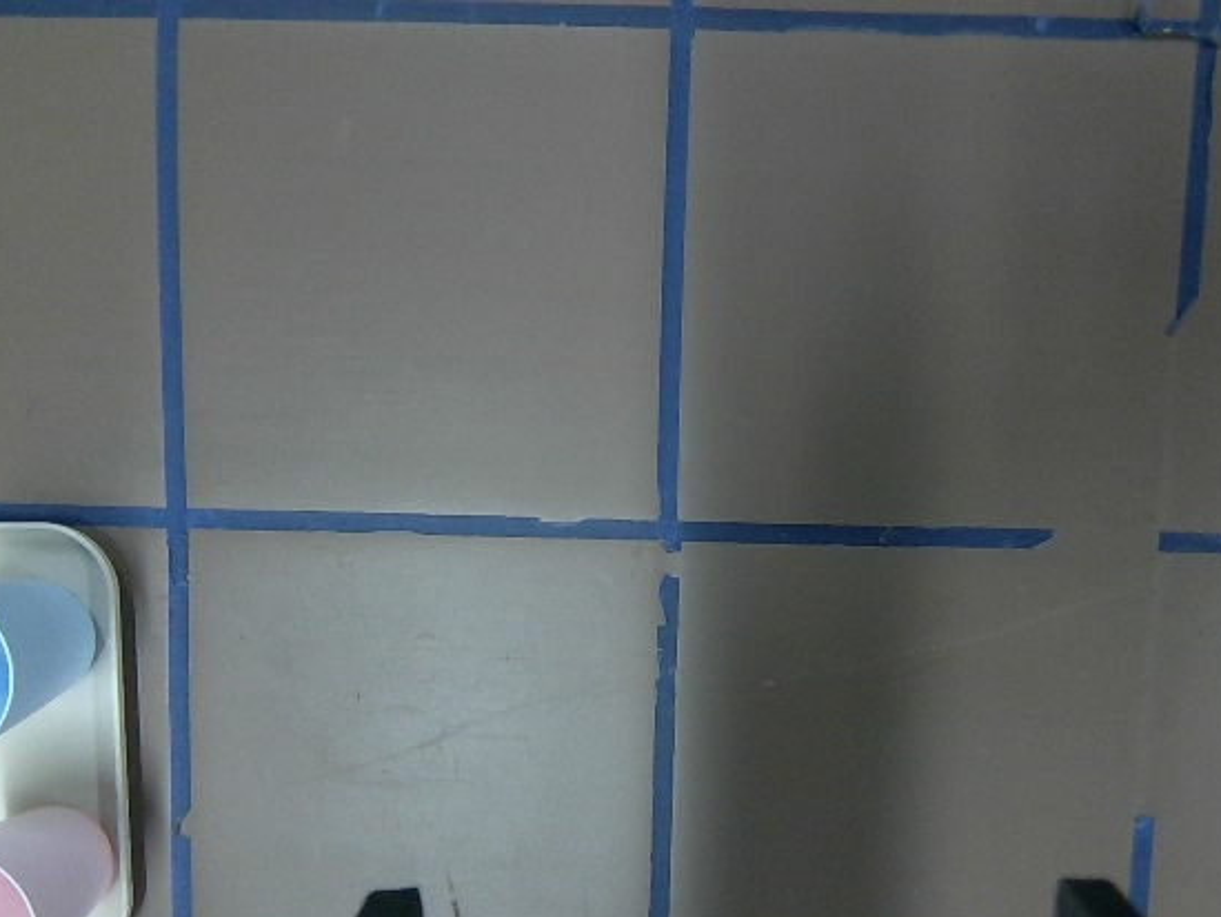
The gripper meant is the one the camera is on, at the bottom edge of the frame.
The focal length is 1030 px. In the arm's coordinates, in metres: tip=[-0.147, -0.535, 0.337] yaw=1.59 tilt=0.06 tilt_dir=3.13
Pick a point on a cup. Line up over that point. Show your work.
Cup: at (23, 878)
Where the gripper would land: (685, 617)
Error right in the image ≈ -0.286 m
Error up in the image ≈ -0.095 m
Image right, in the arm's axes = (cos(yaw), sin(yaw)) = (cos(1.59), sin(1.59)) = (-0.019, 1.000)
Image up, in the arm's axes = (-sin(yaw), cos(yaw)) = (-1.000, -0.019)
Move = error right * image right + error up * image up = -0.286 * (-0.019, 1.000) + (-0.095) * (-1.000, -0.019) = (0.100, -0.284) m
Target = tip + move = (-0.147, -0.535) + (0.100, -0.284) = (-0.047, -0.819) m
Length of the move = sqrt(0.100^2 + (-0.284)^2) = 0.301 m
Lined up already (within 0.02 m)? 0.301 >= 0.02, so no
